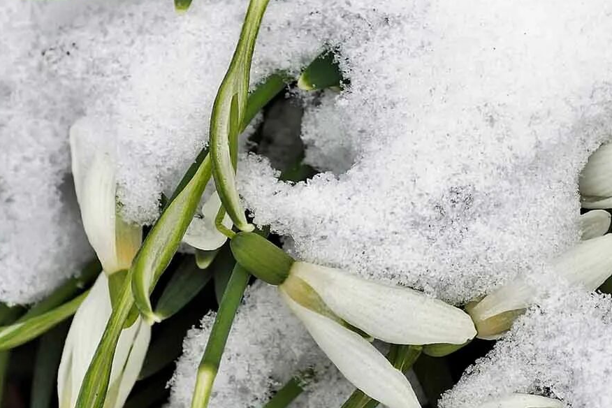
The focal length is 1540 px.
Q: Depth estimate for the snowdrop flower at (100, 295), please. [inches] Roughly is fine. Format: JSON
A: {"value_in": 8}
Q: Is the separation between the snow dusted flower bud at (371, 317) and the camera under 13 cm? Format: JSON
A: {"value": false}
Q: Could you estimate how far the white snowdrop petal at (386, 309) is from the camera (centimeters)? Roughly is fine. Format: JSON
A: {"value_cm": 18}
